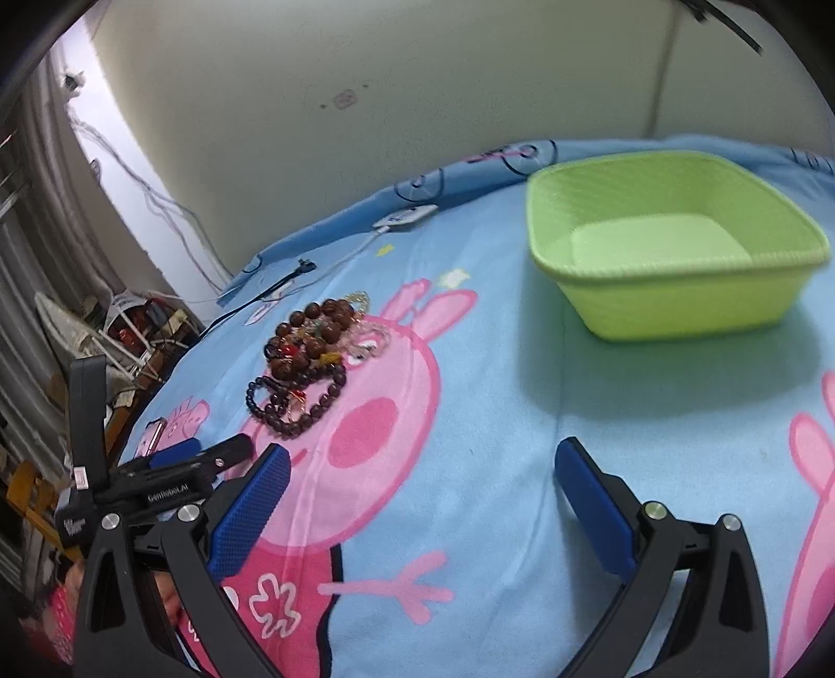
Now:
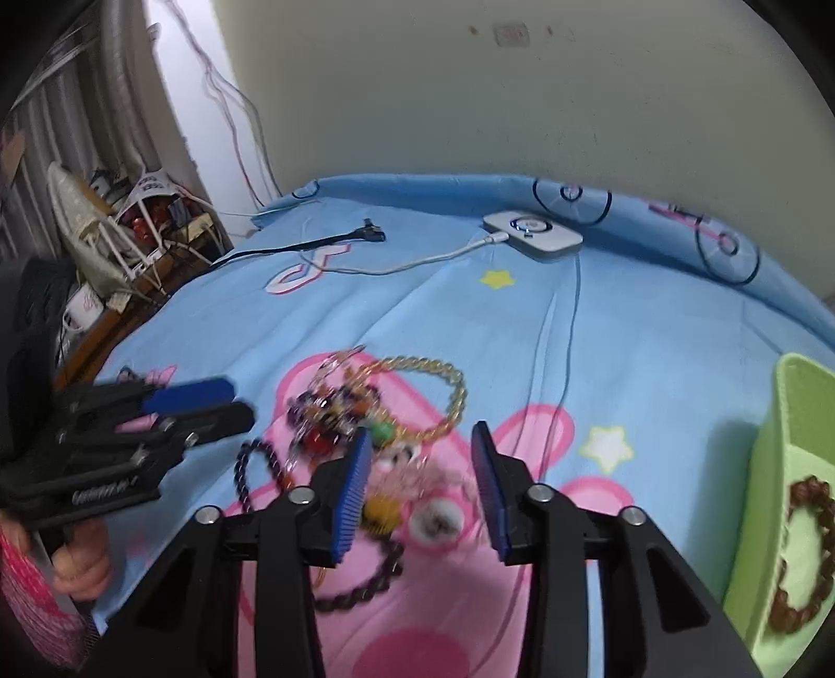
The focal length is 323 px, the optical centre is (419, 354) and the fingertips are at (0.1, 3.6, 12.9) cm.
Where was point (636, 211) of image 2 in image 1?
[460, 169]
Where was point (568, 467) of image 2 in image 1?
[428, 296]
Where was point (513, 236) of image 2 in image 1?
[391, 225]
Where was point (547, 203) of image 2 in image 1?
[408, 196]
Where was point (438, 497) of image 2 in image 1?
[362, 341]
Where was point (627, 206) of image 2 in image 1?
[454, 170]
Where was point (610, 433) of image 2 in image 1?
[453, 272]
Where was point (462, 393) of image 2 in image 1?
[366, 302]
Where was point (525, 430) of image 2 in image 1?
[402, 296]
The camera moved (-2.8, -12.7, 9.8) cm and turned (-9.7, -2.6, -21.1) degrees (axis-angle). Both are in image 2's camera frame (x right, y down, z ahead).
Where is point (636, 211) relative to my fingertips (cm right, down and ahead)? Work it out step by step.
Same point in image 1: (460, 169)
Lens distortion: significant, but it mostly cancels in the depth
Corrected for the turn = (460, 169) rotated by (9.7, 2.6, 21.1) degrees = (564, 121)
Disparity in y = 121 − 211 = -90 px
Pixels from centre = 121 − 354 = -233 px
Depth = (focal length × move down − pixels from centre × move ahead) ÷ disparity = (323 × (-12.7) − (-233) × 9.8) ÷ (-90) = (-4102.1 − (-2283.4)) ÷ (-90) = -1818.7 ÷ (-90) = 20.2 cm
Right of the camera ≈ 17.9 cm
Down from the camera ≈ -11.8 cm
From the fingertips = (right, down, depth) − fingertips = (17.9, -11.8, 20.2) − (0.1, 3.6, 12.9) = (17.8, -15.4, 7.3) cm
Between the fingers? no
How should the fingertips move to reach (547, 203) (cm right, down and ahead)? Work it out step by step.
Same point in image 1: (408, 196)
Lens distortion: significant, but it mostly cancels in the depth
Corrected for the turn = (408, 196) rotated by (9.7, 2.6, 21.1) degrees = (497, 132)
Disparity in y = 132 − 203 = -71 px
Pixels from centre = 132 − 354 = -222 px
Depth = (focal length × move down − pixels from centre × move ahead) ÷ disparity = (323 × (-12.7) − (-222) × 9.8) ÷ (-71) = (-4102.1 − (-2175.6)) ÷ (-71) = -1926.5 ÷ (-71) = 27.1 cm
Right of the camera ≈ 12.4 cm
Down from the camera ≈ -14.7 cm
From the fingertips = (right, down, depth) − fingertips = (12.4, -14.7, 27.1) − (0.1, 3.6, 12.9) = (12.3, -18.3, 14.2) cm
Between the fingers? no
